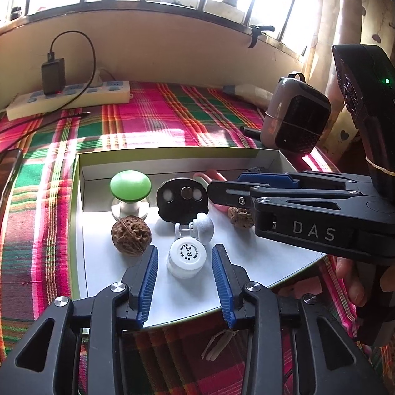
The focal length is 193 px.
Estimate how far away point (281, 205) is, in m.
0.078
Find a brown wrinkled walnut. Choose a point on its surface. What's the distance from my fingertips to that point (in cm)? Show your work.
Where the fingertips would meet: pixel (184, 251), depth ≈ 13.1 cm
Brown wrinkled walnut: pixel (131, 234), depth ≈ 12.7 cm
Ahead = object depth - fingertip depth = 12.7 - 13.1 = -0.4 cm
Right of the fingertips ≈ -3.6 cm
Down from the fingertips ≈ -1.2 cm
Total distance = sqrt(ahead^2 + right^2 + down^2) = sqrt((-0.4)^2 + (-3.6)^2 + (-1.2)^2) = 3.8 cm
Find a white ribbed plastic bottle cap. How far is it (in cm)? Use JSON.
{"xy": [186, 259], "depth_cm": 12.9}
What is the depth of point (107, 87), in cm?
29.4
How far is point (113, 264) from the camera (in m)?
0.132
